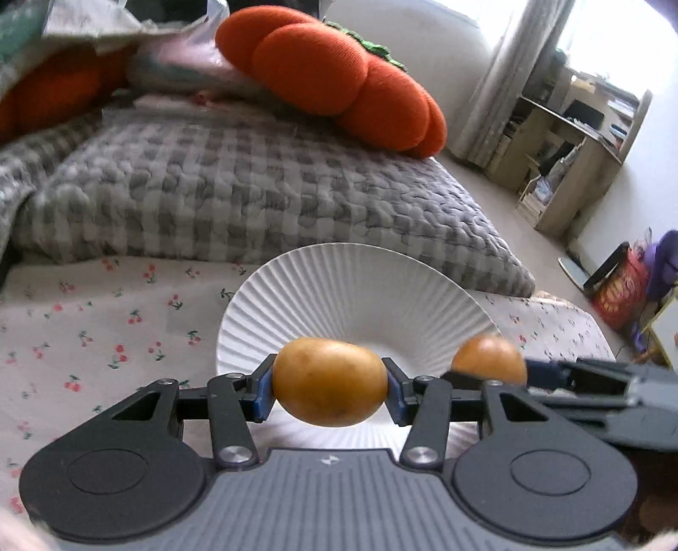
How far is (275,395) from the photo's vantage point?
0.407 ft

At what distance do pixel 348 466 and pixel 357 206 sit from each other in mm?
254

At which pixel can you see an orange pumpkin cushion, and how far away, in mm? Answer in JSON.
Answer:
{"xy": [339, 80], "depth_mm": 281}

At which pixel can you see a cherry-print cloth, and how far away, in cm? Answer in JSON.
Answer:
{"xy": [106, 321], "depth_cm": 19.2}

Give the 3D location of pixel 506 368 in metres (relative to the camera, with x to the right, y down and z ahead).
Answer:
(0.099, 0.044, 0.154)

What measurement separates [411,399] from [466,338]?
15.6 centimetres

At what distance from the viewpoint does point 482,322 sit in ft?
0.786

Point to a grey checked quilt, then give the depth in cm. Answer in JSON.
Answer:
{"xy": [237, 194], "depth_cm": 24.9}

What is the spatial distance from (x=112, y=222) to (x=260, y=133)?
190 mm

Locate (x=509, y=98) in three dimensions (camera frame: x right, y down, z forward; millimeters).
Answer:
(1239, -1318, 1621)

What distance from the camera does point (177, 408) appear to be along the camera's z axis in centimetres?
8.2

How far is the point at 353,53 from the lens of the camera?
27.9cm

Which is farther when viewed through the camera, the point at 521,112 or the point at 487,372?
the point at 521,112

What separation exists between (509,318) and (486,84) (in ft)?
6.896

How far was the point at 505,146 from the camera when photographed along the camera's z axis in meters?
1.826

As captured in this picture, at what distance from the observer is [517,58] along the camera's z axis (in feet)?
4.607

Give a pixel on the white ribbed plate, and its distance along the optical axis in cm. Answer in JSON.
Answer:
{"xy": [356, 293], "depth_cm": 24.8}

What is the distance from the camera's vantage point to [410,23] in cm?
148.5

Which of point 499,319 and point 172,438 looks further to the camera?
point 499,319

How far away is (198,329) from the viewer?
215 mm

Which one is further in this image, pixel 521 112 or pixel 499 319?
pixel 521 112

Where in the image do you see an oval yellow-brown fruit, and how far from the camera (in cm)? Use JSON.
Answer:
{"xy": [330, 394], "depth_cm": 11.3}
